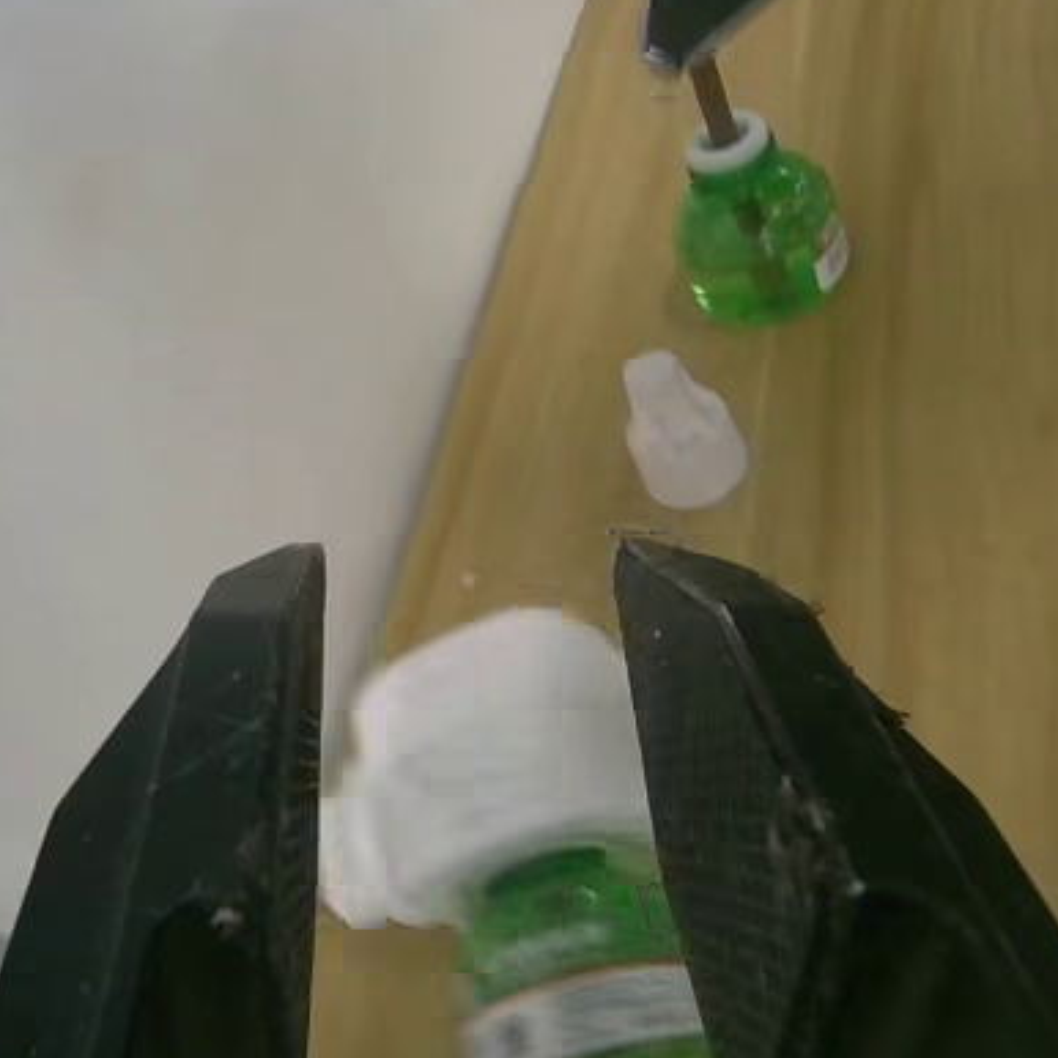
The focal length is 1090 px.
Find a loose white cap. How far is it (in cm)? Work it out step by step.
Location: (683, 428)
Opposite edges: (640, 354), (714, 504)
Apparent size = √((714 - 640)² + (504 - 354)²) = 167 px
Real size ≈ 4.4 cm
Distance from the camera = focal length × real size / apparent size = 1090 × 4.4 / 167 = 28.7 cm
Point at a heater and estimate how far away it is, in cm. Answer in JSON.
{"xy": [483, 752], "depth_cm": 21.6}
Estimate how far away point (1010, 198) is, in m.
0.298
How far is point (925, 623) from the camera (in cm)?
23.3
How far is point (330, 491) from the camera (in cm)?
31.4
